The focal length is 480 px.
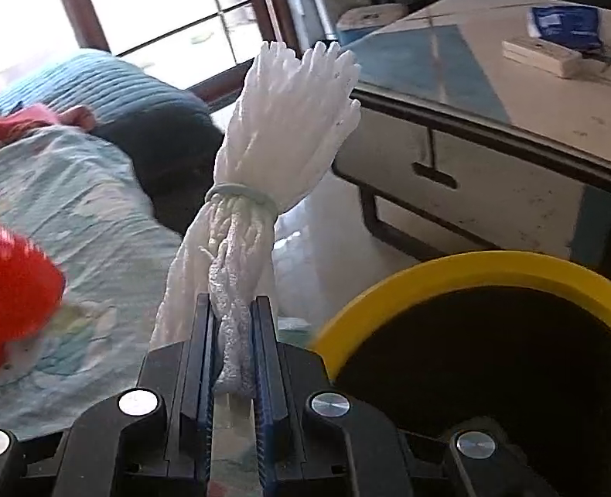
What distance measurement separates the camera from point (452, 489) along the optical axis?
2.79 inches

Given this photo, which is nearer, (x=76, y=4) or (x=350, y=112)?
(x=350, y=112)

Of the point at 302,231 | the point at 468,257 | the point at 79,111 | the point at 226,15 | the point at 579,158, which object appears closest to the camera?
the point at 468,257

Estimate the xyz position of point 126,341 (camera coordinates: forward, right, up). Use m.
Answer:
(0.290, -0.114, -0.063)

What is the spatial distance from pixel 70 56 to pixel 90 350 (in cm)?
146.6

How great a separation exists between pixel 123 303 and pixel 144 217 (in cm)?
11.3

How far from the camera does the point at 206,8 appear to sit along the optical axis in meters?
1.86

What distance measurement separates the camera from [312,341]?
0.33m

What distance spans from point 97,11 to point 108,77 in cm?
82.1

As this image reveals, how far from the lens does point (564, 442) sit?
0.37 metres

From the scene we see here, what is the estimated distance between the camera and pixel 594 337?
309mm

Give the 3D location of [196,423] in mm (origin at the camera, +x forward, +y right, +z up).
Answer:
(77, -18, -31)

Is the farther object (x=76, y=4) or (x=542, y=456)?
(x=76, y=4)

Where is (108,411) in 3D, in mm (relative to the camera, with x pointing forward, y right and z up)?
(74, -33, -29)

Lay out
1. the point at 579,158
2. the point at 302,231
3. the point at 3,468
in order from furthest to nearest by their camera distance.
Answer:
the point at 302,231, the point at 579,158, the point at 3,468

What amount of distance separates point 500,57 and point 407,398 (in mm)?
692

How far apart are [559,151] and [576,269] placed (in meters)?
0.34

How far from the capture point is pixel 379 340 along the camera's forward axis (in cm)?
35.2

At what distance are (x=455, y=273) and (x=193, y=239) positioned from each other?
0.27 metres

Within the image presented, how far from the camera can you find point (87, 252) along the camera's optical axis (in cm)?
36.9

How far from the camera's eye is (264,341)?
103 mm

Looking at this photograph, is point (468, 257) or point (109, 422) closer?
point (109, 422)

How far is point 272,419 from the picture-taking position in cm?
8.1
